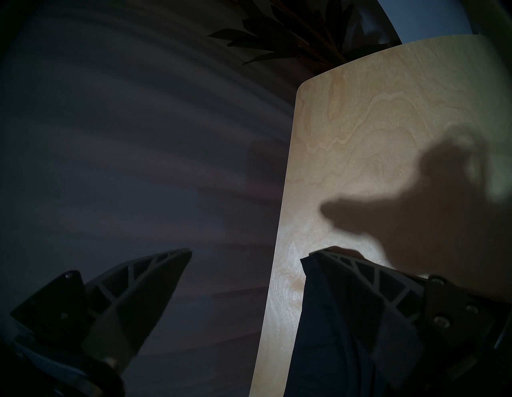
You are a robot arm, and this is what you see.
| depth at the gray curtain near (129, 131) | 0.590 meters |
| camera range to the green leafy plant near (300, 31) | 0.692 meters |
